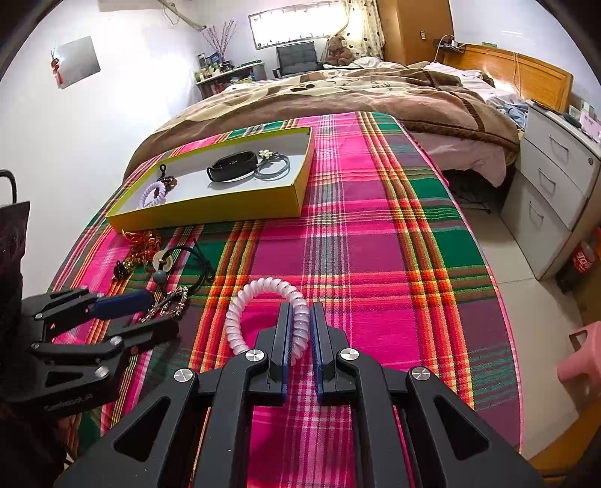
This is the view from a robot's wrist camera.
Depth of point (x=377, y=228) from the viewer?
about 17.6 cm
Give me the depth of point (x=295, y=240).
about 18.4 cm
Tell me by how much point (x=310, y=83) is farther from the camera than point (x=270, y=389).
about 85.8 cm
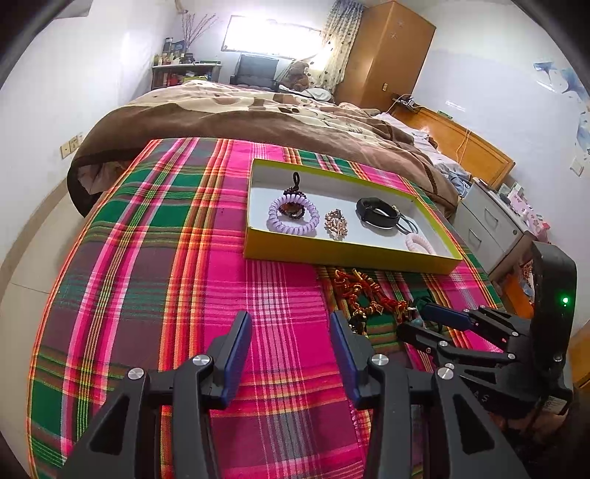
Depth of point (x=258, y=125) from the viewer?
about 67.5 cm
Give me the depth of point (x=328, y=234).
about 25.0 cm
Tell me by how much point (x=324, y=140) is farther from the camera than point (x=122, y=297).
about 61.5 cm
